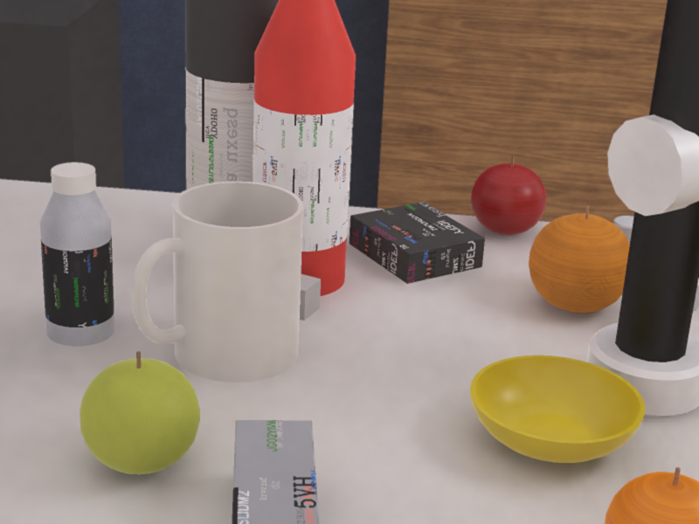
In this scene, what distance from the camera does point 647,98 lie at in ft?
9.134

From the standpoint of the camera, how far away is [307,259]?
3.199 ft

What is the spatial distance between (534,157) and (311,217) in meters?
1.966

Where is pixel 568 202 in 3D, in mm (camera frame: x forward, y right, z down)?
(2899, 505, -138)

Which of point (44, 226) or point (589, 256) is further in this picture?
point (589, 256)

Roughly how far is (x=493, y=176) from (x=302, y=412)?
0.358 metres

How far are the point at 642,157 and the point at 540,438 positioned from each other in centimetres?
18.9

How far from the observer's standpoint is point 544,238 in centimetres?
96.5

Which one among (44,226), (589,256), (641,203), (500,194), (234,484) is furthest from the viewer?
(500,194)

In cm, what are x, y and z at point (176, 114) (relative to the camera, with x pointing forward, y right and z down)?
(307.3, -42.4, -36.0)

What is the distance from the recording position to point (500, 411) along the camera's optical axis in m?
0.826

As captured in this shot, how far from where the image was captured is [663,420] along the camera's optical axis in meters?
0.841

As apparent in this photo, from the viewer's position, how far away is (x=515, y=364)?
0.845 m

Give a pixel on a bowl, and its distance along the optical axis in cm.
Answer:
(557, 407), 84.0 cm

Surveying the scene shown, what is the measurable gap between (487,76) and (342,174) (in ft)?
6.214

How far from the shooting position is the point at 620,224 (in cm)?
107.6

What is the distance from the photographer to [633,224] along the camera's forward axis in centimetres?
82.7

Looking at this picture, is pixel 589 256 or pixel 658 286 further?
pixel 589 256

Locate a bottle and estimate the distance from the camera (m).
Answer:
[77, 259], 0.872 m
